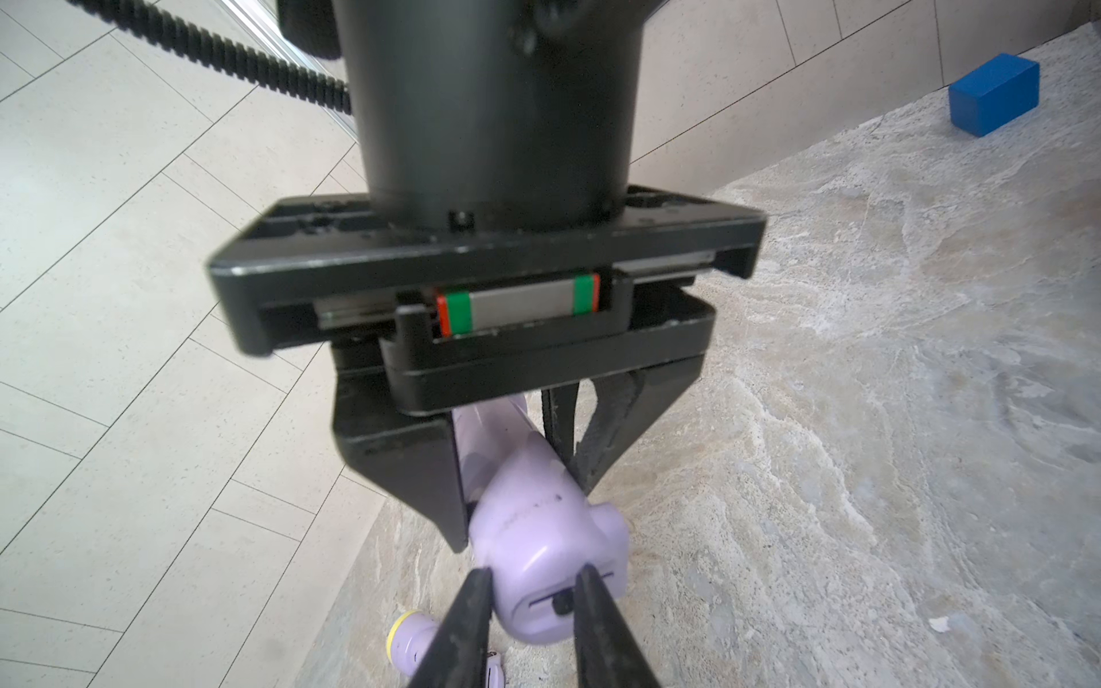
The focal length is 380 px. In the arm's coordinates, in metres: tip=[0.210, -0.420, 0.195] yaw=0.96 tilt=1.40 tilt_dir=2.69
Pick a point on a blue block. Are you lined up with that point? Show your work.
Blue block: pixel (995, 94)
Where the gripper would land if lowered vertically: (535, 579)
Gap right in the picture ≈ 0.266 m
Gap up in the picture ≈ 0.257 m
Picture right, in the arm's axes = (cos(yaw), sin(yaw)) = (cos(0.96), sin(0.96)) = (0.574, 0.819)
Picture up, in the arm's axes = (-sin(yaw), cos(yaw)) = (-0.819, 0.574)
Move = gap right · picture right + gap up · picture up = 0.266 · (0.574, 0.819) + 0.257 · (-0.819, 0.574) = (-0.058, 0.365) m
Goal = tip + move = (0.210, -0.420) + (-0.058, 0.365) = (0.152, -0.055) m
Distance to move = √((-0.058)² + 0.365²) = 0.370 m
Lined up (within 0.02 m)? 0.370 ≥ 0.02, so no
